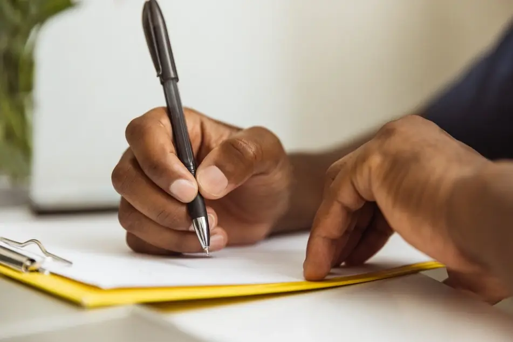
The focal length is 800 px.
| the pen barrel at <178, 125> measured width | 0.008 meters |
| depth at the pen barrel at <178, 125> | 0.430 meters |
